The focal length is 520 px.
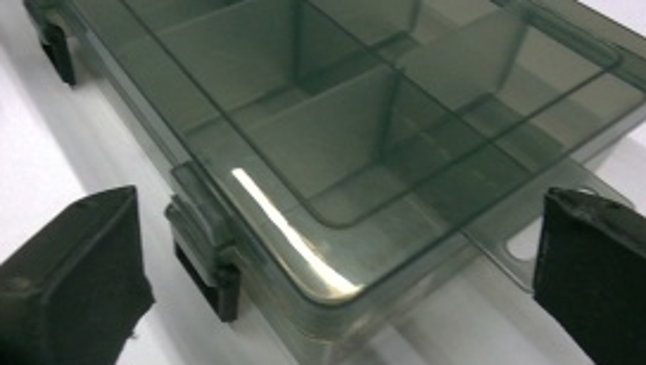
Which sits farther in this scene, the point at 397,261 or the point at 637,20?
the point at 637,20

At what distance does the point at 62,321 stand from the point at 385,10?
0.580ft

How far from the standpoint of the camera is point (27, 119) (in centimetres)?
18.2

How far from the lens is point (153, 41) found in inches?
5.64

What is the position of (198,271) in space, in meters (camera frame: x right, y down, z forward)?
(-0.031, 0.022, 0.125)

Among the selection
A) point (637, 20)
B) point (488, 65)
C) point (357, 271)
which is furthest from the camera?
point (637, 20)

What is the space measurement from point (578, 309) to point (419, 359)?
0.199 feet

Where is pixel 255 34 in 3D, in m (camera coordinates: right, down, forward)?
(-0.023, -0.049, 0.171)

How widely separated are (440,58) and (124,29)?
94 mm

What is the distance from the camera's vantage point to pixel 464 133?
0.136 metres

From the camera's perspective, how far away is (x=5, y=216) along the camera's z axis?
6.12 inches

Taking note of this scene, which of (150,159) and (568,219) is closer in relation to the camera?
(568,219)

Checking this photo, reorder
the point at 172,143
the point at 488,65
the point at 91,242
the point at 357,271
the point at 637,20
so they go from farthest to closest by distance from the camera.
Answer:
the point at 637,20
the point at 488,65
the point at 172,143
the point at 357,271
the point at 91,242

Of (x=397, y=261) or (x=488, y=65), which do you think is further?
(x=488, y=65)

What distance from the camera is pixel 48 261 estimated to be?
0.218ft

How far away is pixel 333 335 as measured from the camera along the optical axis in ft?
0.334

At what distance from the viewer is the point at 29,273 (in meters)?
0.063

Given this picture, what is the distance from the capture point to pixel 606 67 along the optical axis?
5.87 inches

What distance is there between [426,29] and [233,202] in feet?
0.478

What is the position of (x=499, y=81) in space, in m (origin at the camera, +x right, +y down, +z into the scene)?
(0.059, -0.034, 0.177)

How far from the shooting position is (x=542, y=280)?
93 mm

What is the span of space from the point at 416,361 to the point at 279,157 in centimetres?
6.5

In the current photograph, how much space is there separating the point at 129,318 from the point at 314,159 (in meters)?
0.073
